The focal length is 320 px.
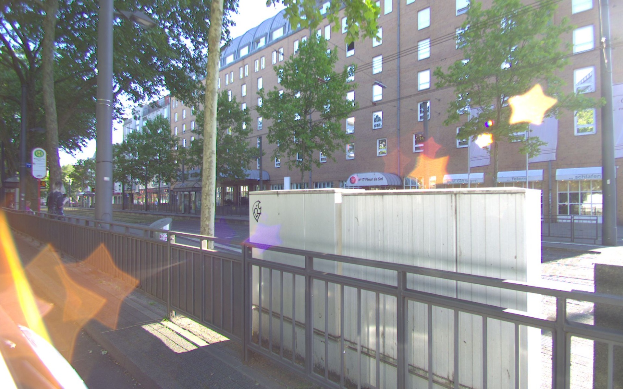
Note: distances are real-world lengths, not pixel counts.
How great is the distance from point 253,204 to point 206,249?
7164mm

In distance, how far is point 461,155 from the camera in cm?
2704

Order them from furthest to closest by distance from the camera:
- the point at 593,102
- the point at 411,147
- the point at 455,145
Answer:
the point at 411,147, the point at 455,145, the point at 593,102

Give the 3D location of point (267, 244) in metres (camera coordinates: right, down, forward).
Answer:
(-1.44, 1.84, 11.96)

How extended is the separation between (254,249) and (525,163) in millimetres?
22551

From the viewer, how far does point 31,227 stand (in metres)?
10.3

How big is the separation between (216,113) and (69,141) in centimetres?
4758

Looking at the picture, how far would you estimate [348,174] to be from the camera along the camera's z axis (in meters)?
35.0

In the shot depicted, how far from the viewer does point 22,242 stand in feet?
34.7

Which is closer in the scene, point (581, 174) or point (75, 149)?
point (581, 174)

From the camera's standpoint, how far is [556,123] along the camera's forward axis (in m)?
19.0

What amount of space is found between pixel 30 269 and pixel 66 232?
89 centimetres

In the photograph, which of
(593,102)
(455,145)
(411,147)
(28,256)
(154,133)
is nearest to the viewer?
(28,256)

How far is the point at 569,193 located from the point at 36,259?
2872 centimetres

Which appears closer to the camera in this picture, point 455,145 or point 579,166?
point 579,166

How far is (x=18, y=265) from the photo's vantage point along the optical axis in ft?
23.5

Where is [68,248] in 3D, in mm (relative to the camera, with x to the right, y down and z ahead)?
(-5034, 1134, 6859)

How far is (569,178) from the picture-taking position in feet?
72.2

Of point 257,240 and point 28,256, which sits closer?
point 28,256

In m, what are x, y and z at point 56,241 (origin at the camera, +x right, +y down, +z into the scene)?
(-6.04, 1.12, 7.81)

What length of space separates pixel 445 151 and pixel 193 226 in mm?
21290

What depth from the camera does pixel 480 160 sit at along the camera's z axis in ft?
70.8

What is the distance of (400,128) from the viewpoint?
1218 inches
